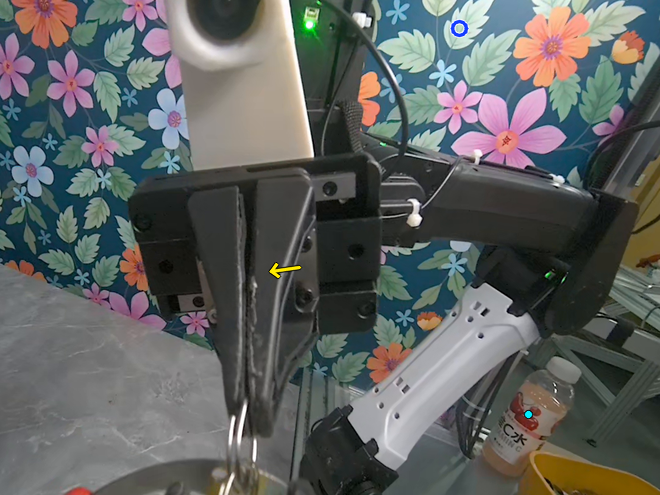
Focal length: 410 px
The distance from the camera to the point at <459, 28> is 625 millimetres.
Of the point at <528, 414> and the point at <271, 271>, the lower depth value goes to the point at <271, 271>.
